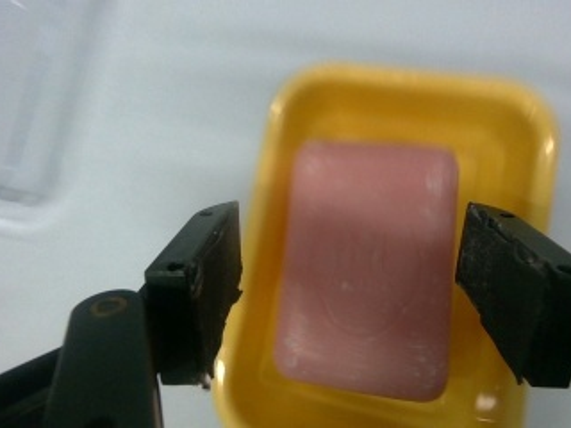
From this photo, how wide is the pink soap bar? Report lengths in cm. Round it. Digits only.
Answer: 5
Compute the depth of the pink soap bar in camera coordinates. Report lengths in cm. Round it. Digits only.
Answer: 12
